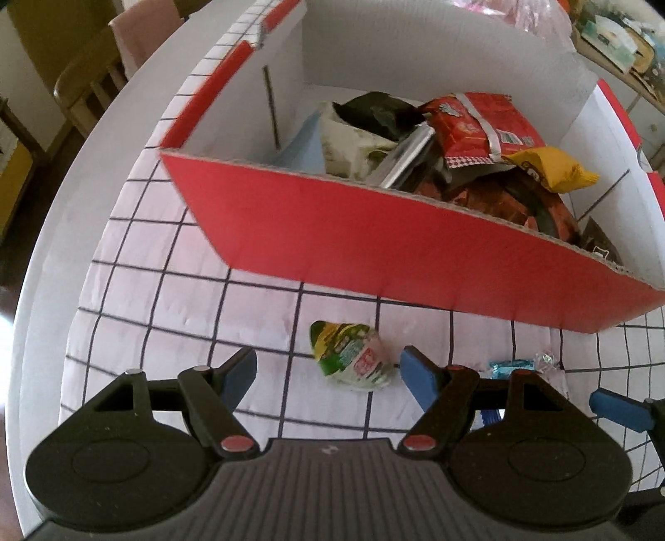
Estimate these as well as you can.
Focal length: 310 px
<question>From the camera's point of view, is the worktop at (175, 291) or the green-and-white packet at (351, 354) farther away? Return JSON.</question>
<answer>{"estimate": "worktop"}</answer>
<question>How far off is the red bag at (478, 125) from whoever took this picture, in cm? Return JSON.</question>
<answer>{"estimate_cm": 18.3}</answer>
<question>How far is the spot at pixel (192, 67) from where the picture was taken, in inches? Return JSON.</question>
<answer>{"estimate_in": 11.1}</answer>
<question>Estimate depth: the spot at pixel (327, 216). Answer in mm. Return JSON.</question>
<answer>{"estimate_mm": 103}</answer>
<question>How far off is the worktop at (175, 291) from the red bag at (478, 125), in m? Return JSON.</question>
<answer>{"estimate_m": 0.233}</answer>
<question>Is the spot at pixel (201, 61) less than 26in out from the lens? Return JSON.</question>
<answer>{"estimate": true}</answer>
